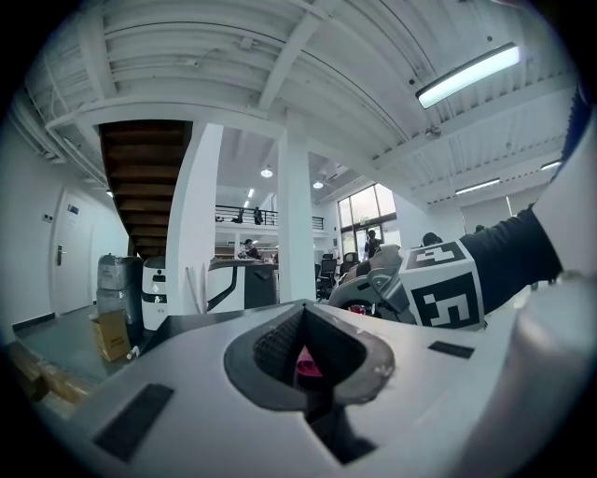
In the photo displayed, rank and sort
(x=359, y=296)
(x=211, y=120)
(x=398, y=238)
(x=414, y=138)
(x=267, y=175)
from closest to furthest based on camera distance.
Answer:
1. (x=359, y=296)
2. (x=211, y=120)
3. (x=414, y=138)
4. (x=398, y=238)
5. (x=267, y=175)

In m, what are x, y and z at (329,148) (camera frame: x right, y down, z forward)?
(0.337, -1.060, 1.565)

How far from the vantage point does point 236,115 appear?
3.332ft

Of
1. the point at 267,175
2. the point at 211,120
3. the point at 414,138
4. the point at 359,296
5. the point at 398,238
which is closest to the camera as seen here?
the point at 359,296

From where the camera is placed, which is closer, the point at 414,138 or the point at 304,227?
the point at 304,227

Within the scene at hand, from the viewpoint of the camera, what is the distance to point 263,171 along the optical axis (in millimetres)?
5846

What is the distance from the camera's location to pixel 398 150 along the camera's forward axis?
1701 mm

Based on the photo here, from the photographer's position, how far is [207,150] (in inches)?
53.13

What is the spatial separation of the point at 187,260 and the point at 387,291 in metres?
1.419

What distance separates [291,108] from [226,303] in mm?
2103

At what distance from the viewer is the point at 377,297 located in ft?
0.460

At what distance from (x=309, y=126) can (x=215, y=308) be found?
2127 mm

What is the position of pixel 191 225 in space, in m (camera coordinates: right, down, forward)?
(-1.069, -0.090, 1.157)

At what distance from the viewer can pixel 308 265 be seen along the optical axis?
106.5 centimetres

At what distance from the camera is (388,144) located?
1699 millimetres

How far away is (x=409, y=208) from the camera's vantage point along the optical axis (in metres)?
4.502

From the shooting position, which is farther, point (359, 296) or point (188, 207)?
point (188, 207)

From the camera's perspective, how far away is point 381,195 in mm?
5727

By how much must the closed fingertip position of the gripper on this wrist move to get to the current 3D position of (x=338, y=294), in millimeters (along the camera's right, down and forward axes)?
(38, 23, 59)

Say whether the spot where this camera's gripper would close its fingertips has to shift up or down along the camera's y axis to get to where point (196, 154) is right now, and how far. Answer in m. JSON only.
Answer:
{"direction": "up", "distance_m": 0.749}

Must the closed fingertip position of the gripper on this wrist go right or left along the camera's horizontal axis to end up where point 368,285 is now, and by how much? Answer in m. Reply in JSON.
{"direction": "right", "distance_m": 0.066}

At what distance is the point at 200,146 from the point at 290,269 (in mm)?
1367

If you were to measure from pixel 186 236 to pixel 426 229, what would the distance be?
6.115 metres

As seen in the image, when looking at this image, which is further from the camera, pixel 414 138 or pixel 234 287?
pixel 414 138

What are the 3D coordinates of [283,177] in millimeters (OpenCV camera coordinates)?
(-172, -512, 1207)

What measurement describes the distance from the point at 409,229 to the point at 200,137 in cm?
611.3

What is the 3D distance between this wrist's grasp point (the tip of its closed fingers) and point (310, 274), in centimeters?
98.4
